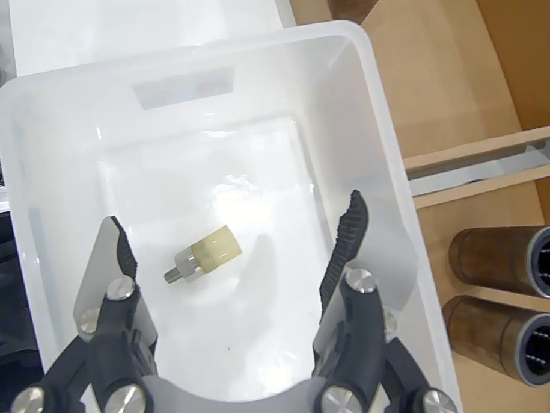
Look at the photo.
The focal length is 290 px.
**Question:** Width across the small fitting at (205, 259), please. Give it in mm.
**Answer:** 24

**Question:** How much length does the small fitting at (205, 259) have in mm?
**Answer:** 63

**Question:** How far does the cardboard boxes at (474, 85) lie from the point of view of this shot in mm?
**Answer:** 268

